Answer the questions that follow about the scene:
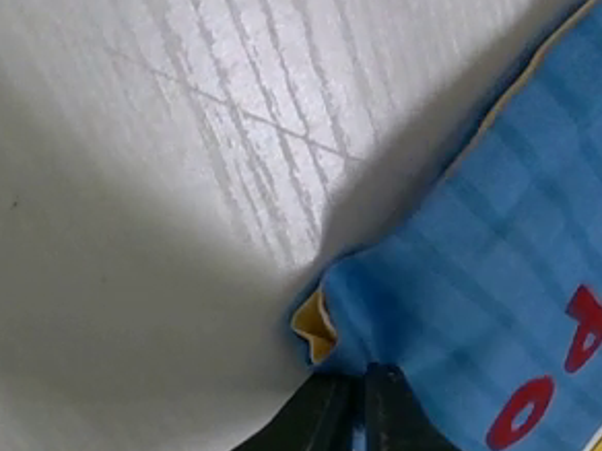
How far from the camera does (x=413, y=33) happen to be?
13.2 centimetres

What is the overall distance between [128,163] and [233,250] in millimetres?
23

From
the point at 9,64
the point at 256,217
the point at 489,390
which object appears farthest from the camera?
the point at 489,390

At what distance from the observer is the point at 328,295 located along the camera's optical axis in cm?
13.9

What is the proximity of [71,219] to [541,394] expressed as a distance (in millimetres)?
104

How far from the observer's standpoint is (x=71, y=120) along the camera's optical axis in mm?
115

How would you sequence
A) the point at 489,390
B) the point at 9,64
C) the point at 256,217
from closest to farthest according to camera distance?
the point at 9,64
the point at 256,217
the point at 489,390

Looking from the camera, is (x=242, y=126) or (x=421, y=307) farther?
(x=421, y=307)

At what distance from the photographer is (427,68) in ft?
0.443

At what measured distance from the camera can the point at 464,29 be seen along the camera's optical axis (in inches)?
5.32

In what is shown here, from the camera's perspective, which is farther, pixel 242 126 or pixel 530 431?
pixel 530 431

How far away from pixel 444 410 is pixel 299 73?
72 millimetres

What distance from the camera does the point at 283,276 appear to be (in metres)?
0.139

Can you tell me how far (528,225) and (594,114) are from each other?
24 mm

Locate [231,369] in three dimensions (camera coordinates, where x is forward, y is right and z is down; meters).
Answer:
(0.142, -0.012, 0.025)

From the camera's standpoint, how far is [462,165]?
0.142 metres

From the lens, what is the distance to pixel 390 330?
0.145 m

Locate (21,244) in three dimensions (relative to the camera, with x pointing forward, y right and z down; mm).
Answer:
(118, -39, 3)

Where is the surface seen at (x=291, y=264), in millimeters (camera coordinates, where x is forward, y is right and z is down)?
(139, -1, 7)

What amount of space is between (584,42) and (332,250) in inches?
2.32

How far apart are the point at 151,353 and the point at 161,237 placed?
0.067ft

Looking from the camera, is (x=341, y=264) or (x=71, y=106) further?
(x=341, y=264)

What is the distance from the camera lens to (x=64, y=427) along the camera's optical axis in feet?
0.434
